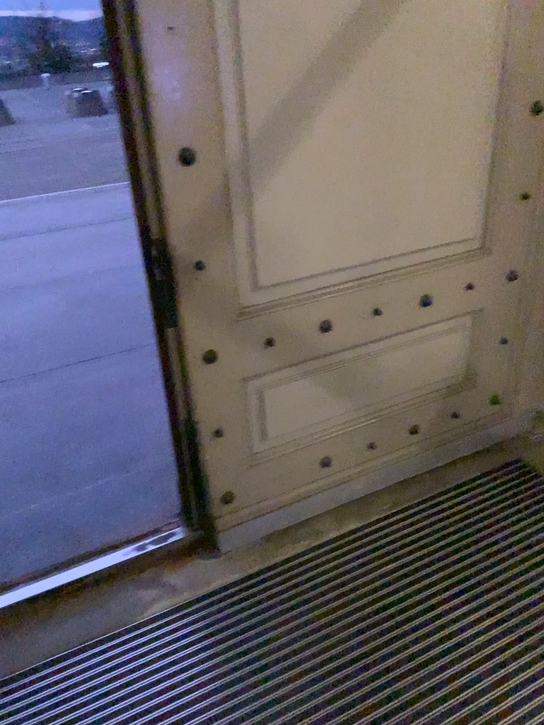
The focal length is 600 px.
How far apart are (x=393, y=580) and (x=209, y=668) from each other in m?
0.60

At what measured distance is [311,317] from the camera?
1752 mm

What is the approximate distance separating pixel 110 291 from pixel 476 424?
260 centimetres

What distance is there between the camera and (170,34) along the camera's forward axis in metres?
1.27

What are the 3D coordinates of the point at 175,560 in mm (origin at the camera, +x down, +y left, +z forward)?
(661, 305, 1924)

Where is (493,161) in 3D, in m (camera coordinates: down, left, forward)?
(-0.58, -0.67, 1.82)

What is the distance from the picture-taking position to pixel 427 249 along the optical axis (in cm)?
185

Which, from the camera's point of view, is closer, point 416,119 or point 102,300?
point 416,119

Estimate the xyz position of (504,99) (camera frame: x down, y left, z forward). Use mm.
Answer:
(-740, -676, 1738)

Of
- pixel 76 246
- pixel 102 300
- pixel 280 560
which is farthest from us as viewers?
pixel 76 246

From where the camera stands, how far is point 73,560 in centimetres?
188

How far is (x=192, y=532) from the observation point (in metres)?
1.94

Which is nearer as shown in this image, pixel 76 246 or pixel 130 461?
pixel 130 461

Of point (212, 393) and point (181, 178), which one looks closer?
point (181, 178)

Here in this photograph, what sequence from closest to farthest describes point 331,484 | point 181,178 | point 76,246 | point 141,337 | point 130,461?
1. point 181,178
2. point 331,484
3. point 130,461
4. point 141,337
5. point 76,246

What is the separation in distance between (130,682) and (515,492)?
139cm

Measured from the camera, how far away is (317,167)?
1.57 meters

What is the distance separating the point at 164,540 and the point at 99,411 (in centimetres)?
92

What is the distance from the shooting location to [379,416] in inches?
81.1

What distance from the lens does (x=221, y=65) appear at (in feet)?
4.48

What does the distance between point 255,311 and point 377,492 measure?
0.88 m

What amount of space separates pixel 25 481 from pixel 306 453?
109 cm

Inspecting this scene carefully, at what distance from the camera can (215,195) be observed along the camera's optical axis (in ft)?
4.84
